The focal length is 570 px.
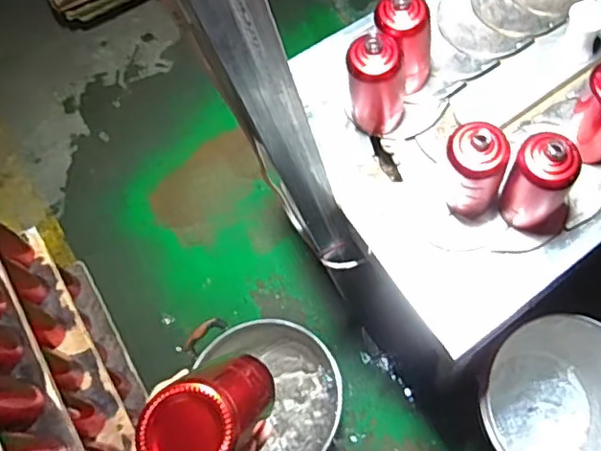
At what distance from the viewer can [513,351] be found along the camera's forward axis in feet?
4.69

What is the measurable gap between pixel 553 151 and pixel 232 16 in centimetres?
41.9

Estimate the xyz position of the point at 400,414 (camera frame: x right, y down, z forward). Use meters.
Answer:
(0.249, 0.440, 1.391)

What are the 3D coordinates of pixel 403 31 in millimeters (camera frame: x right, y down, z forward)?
(149, -279, 781)

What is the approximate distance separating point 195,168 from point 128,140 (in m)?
0.30

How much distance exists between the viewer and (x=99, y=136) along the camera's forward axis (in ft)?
6.17

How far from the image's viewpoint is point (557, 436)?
131.2 cm

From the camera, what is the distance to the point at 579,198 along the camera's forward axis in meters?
0.80

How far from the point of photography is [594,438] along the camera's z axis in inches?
50.05

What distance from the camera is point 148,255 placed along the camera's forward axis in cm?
177.7

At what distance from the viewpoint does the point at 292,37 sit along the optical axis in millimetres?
1944

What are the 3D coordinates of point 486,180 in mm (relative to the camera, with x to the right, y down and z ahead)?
(242, -59, 708)

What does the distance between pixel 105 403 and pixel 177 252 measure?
54.3cm

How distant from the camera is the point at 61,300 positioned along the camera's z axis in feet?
4.32

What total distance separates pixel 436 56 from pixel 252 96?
0.52 meters

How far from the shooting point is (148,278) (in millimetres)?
1791

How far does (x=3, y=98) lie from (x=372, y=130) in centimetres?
173.6

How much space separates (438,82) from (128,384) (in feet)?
3.35
